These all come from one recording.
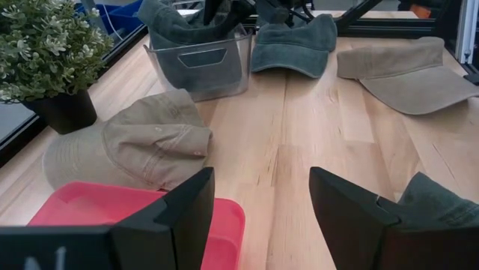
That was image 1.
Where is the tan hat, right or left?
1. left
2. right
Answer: 2
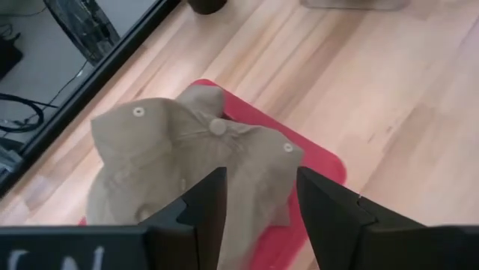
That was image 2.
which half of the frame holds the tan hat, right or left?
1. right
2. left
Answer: 2
